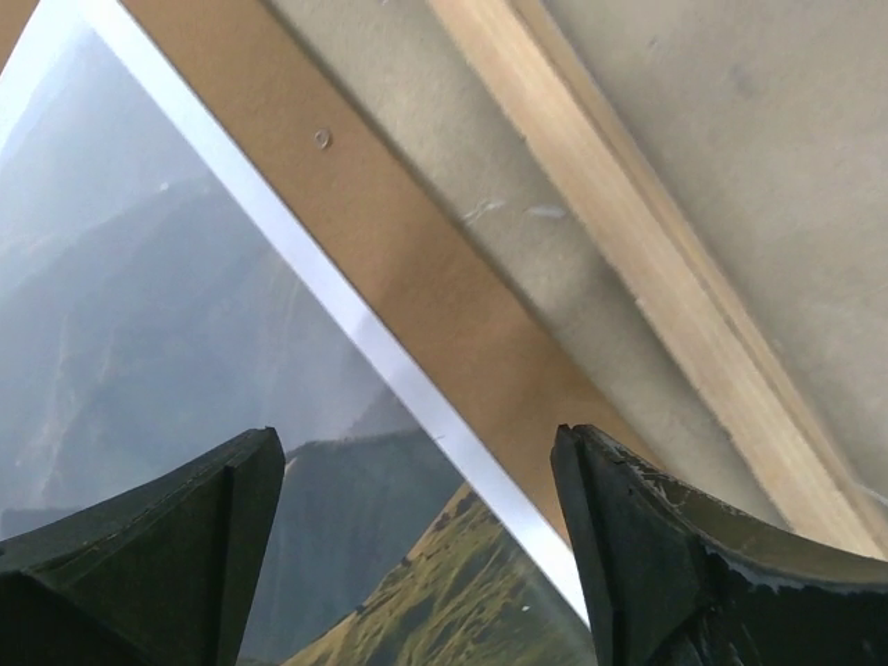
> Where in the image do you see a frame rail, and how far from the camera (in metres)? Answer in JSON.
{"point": [645, 236], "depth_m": 0.147}
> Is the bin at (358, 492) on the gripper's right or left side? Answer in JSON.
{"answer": null}
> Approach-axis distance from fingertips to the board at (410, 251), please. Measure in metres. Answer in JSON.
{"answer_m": 0.052}
